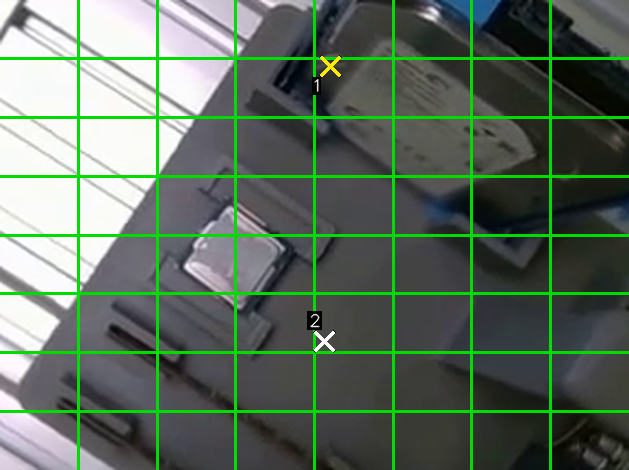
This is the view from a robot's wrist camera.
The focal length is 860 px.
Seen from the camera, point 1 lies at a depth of twelve inches.
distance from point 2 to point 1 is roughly five inches
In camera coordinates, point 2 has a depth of fifteen inches.
